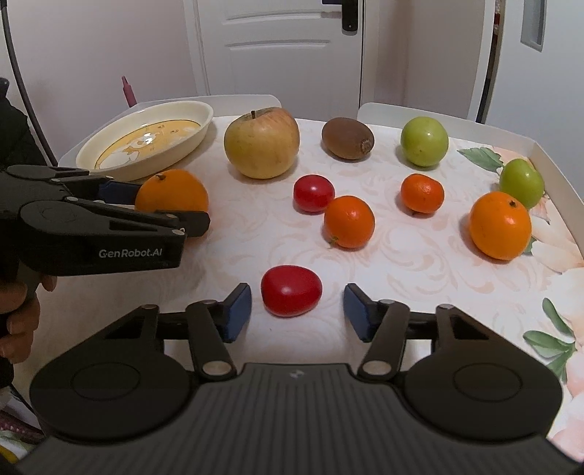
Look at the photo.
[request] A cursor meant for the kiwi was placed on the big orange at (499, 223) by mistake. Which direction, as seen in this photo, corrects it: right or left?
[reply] left
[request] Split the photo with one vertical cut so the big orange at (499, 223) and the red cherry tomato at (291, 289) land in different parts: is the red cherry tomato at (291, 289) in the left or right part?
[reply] left
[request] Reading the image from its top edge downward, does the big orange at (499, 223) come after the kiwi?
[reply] yes
